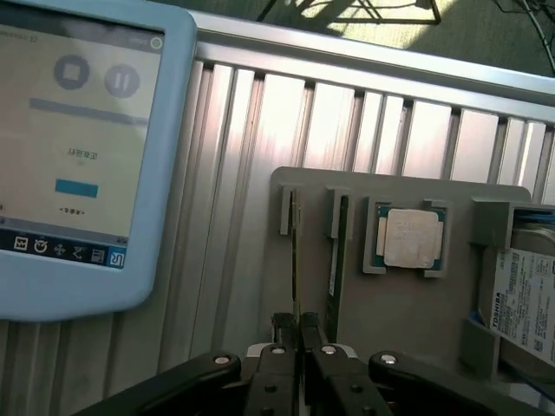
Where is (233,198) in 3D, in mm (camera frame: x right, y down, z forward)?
(-33, -10, 267)

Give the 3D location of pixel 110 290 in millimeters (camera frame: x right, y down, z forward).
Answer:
(-109, 52, 224)

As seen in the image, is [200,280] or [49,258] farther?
[200,280]

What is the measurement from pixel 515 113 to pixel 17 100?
0.37 m

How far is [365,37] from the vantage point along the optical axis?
3.540 feet

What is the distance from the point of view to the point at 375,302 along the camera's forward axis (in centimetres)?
26.5

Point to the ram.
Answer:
(295, 260)

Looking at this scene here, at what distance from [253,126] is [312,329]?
0.602ft

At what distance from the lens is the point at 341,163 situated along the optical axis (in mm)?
268

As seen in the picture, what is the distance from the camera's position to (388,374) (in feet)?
0.31

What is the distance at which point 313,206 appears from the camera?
261 millimetres

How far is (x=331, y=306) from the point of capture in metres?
0.25

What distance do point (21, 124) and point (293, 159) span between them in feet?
0.63

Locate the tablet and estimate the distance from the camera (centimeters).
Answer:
[87, 156], 22.9 centimeters

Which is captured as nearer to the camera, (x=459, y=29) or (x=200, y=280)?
(x=200, y=280)

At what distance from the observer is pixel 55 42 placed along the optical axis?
229mm

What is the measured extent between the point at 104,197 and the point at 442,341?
0.28 meters

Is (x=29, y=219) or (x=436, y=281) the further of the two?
(x=436, y=281)

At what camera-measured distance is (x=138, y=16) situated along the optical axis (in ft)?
0.75
